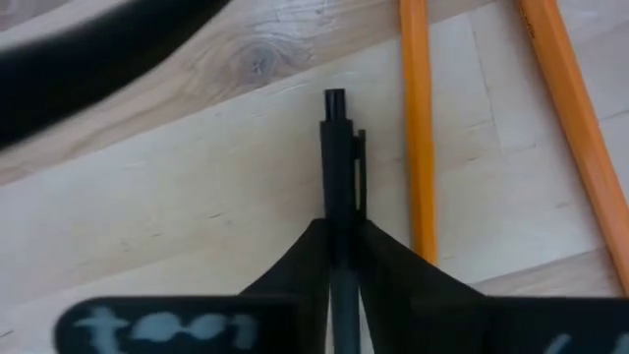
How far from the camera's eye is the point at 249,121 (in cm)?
9.8

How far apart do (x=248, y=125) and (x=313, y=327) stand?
65 millimetres

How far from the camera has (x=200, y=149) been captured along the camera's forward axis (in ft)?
0.332

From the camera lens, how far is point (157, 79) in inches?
3.82

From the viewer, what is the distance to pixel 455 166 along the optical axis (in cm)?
9.6

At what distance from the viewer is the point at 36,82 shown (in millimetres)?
101

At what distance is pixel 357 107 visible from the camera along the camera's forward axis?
9.4cm

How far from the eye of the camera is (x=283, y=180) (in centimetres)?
10.2

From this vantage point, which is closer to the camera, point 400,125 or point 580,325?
point 580,325

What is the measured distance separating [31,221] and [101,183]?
0.033 meters

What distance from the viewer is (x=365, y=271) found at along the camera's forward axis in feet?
0.306

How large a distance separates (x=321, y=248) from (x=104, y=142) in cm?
8.0

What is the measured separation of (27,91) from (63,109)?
0.013 meters

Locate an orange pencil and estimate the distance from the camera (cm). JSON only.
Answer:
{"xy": [417, 128], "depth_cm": 9.2}

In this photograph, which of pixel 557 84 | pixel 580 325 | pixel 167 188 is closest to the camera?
pixel 580 325

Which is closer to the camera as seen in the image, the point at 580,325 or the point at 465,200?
the point at 580,325

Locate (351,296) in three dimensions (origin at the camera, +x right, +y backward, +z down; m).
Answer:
(0.011, -0.104, 0.038)

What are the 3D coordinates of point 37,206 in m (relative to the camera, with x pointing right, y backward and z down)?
(-0.099, -0.111, 0.009)
